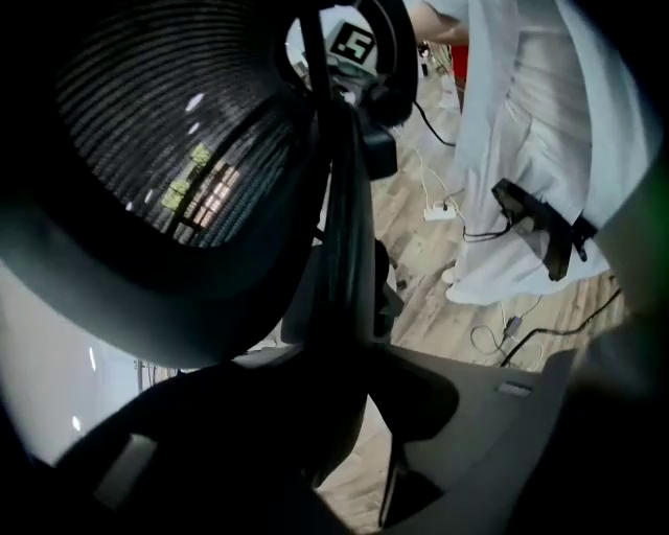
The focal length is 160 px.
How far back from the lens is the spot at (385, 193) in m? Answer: 1.266 metres
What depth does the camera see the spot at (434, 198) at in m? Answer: 1.046 metres
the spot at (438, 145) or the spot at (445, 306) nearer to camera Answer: The spot at (445, 306)
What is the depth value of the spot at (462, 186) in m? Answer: 0.954 metres
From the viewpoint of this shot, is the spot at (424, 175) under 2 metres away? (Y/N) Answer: Y
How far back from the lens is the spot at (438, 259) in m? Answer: 0.926 metres
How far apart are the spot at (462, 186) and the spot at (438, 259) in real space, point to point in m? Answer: 0.668 metres
